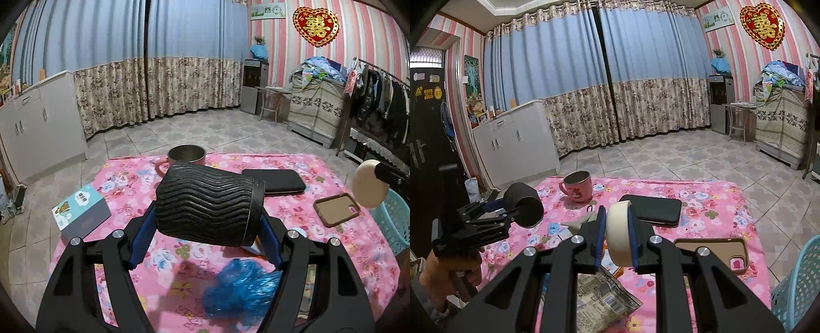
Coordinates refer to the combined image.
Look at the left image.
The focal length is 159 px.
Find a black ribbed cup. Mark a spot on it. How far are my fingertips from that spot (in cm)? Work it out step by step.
Where the fingertips would meet: pixel (205, 204), depth ≈ 13.1 cm
Black ribbed cup: pixel (208, 205), depth ≈ 9.8 cm
Forward = object depth − fingertip depth = 9.8 − 13.1 = -3.3 cm
Right of the fingertips ≈ 0.2 cm
Down from the fingertips ≈ -0.8 cm
Distance = √(forward² + right² + down²) = √((-3.3)² + 0.2² + (-0.8)²) = 3.4 cm
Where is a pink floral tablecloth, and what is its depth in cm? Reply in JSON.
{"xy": [143, 184], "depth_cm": 33.4}
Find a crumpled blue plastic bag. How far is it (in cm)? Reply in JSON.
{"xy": [241, 289], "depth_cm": 12.3}
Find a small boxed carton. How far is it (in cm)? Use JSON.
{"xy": [82, 214], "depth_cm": 19.4}
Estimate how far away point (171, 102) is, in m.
2.254
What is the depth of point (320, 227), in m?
0.230
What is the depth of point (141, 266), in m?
0.181
